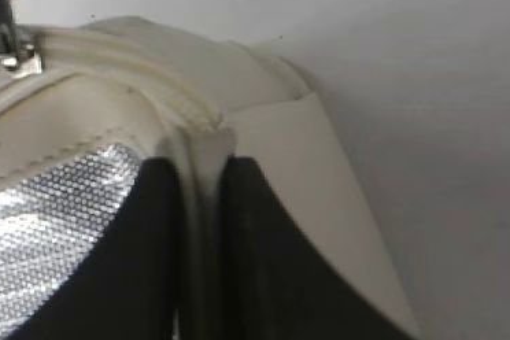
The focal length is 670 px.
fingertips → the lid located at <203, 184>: 1.5 cm
